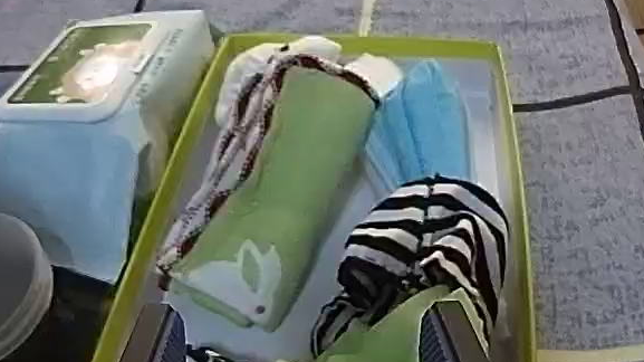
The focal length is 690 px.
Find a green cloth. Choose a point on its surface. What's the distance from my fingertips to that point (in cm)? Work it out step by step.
Where the fingertips would meet: at (302, 333), depth: about 12.9 cm
Green cloth: at (246, 269), depth: about 26.2 cm
Forward = object depth - fingertip depth = 26.2 - 12.9 = 13.3 cm
Right of the fingertips: about -2.1 cm
Down from the fingertips: about 1.2 cm
Total distance = sqrt(forward^2 + right^2 + down^2) = sqrt(13.3^2 + (-2.1)^2 + 1.2^2) = 13.5 cm
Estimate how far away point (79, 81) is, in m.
0.300
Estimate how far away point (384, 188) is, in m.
0.293
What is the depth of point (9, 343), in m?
0.220
